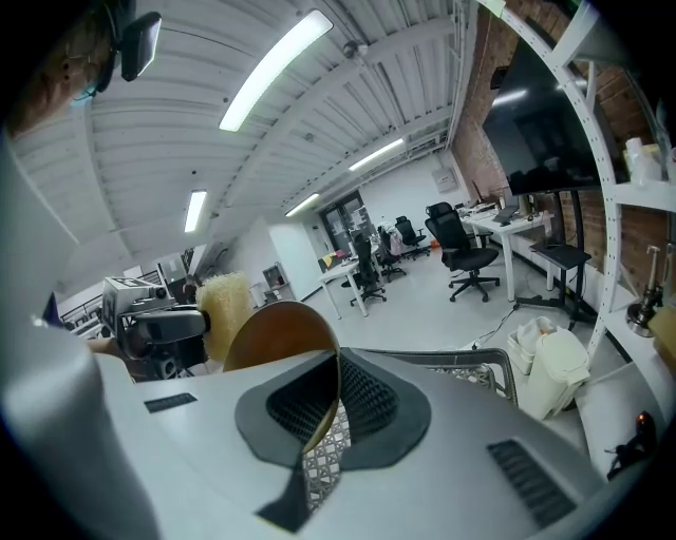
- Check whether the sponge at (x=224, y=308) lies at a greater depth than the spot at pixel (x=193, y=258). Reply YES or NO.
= NO
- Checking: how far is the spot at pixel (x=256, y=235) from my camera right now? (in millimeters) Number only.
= 4218
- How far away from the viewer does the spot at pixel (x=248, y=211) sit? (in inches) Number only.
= 136.3
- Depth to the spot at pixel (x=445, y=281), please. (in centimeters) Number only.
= 217.3
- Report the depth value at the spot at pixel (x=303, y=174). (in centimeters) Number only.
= 309.1
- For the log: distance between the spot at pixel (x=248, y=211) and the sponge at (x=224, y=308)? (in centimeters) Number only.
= 421.3
